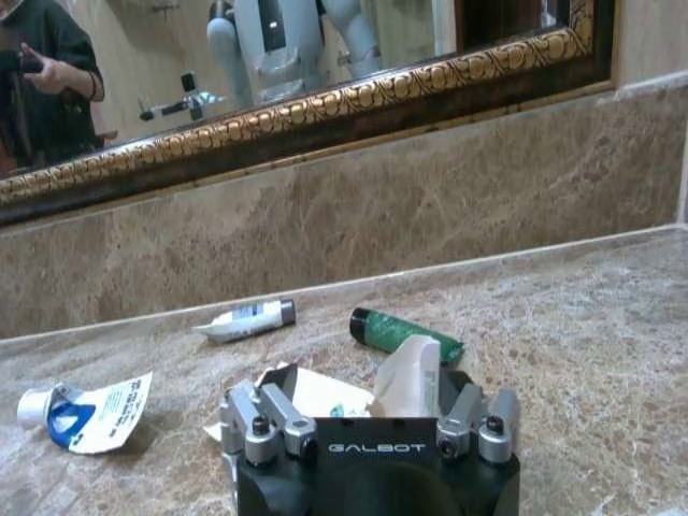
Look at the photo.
Point (330, 197) lies at roughly 16.7 inches from the camera.
The depth of point (313, 316) is 15.6 inches.
Of point (659, 269) and point (81, 132), the one with the larger depth is point (81, 132).
The distance between the camera and point (469, 252) comes out to 16.3 inches.
Point (323, 59) has a depth from the camera of 48.6 inches.
